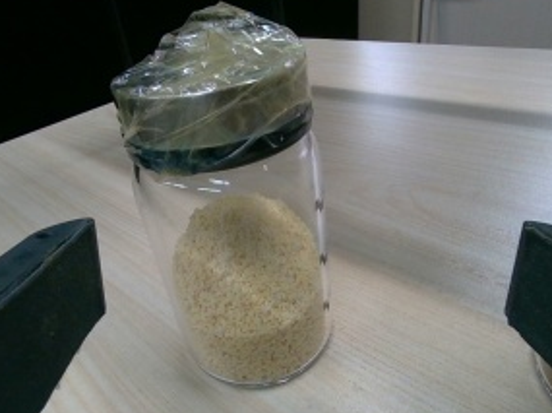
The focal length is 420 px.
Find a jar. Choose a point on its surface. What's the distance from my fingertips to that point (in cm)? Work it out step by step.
Where the fingertips would meet: at (295, 228), depth ≈ 11.2 cm
Jar: at (214, 99), depth ≈ 9.8 cm
Ahead = object depth − fingertip depth = 9.8 − 11.2 = -1.4 cm
Right of the fingertips ≈ -2.0 cm
Down from the fingertips ≈ -3.1 cm
Straight-line distance = √(ahead² + right² + down²) = √((-1.4)² + (-2.0)² + (-3.1)²) = 3.9 cm
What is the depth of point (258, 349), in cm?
14.1
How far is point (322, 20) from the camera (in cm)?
129.2
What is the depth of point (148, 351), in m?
0.173
